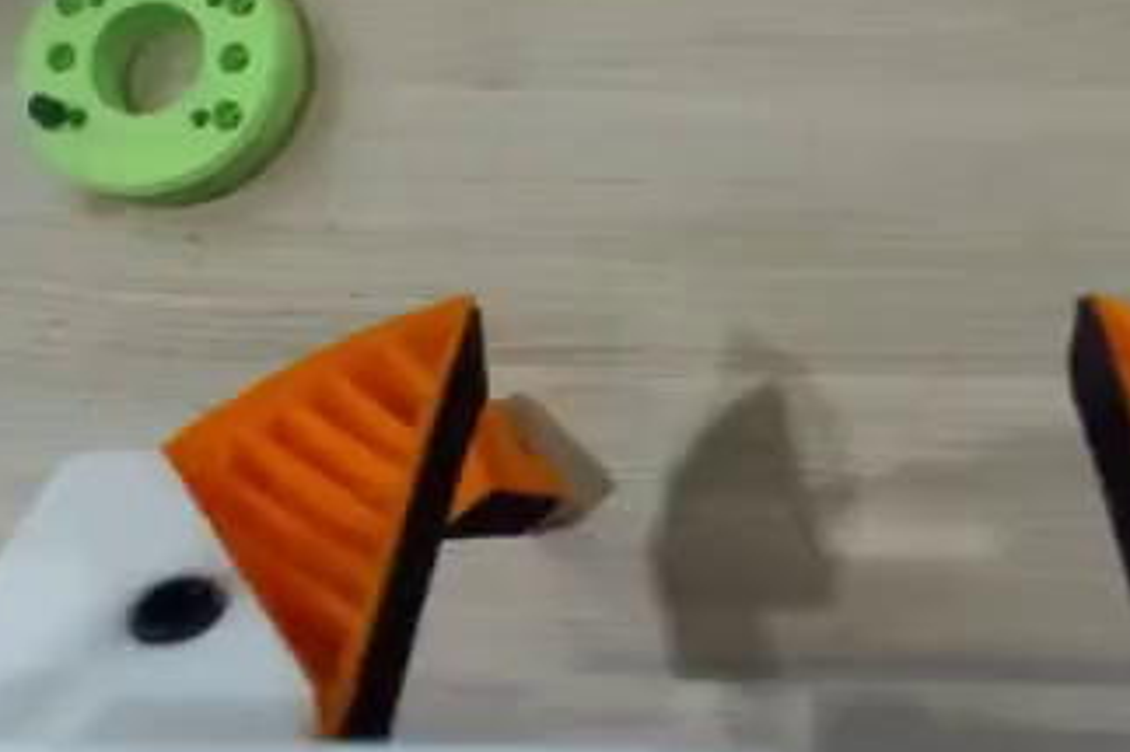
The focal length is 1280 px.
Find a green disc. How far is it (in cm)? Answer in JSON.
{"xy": [176, 152], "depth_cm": 39.9}
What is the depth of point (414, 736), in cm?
37.9
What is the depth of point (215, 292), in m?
0.411
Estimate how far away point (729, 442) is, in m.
0.390
